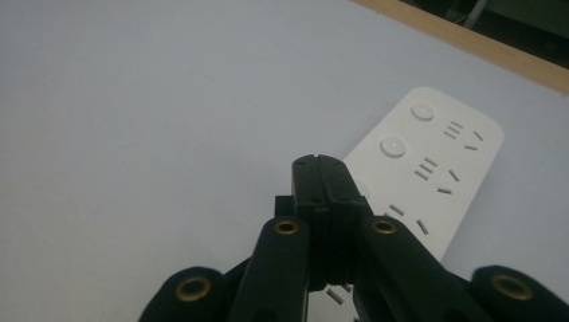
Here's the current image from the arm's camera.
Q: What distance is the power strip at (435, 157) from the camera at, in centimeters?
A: around 17.4 cm
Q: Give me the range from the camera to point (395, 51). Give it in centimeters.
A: around 29.7 cm
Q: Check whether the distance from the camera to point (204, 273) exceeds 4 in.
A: no
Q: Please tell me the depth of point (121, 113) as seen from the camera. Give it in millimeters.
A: around 211 mm
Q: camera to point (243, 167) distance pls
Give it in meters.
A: around 0.194 m
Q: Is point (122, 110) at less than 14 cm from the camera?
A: no
